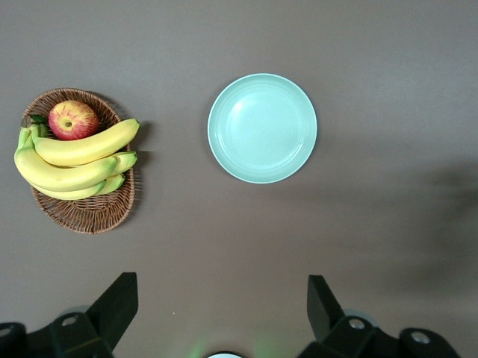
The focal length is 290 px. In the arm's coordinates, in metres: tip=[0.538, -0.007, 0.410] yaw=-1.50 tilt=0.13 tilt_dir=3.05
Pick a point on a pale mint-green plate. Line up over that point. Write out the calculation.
Pale mint-green plate: at (263, 119)
Spot straight below the gripper: (240, 168)
Error right in the picture ≈ 0.045 m
Error up in the picture ≈ 0.092 m
Picture right, in the arm's axes = (cos(yaw), sin(yaw)) = (cos(-1.50), sin(-1.50)) = (0.071, -0.997)
Picture up, in the arm's axes = (-sin(yaw), cos(yaw)) = (0.997, 0.071)
Move = error right · picture right + error up · picture up = 0.045 · (0.071, -0.997) + 0.092 · (0.997, 0.071) = (0.095, -0.038) m
New position = tip + move = (0.538, -0.007) + (0.095, -0.038) = (0.633, -0.045) m
Distance to move = √(0.095² + (-0.038)²) = 0.102 m
Lined up already (within 0.02 m)? 0.102 ≥ 0.02, so no
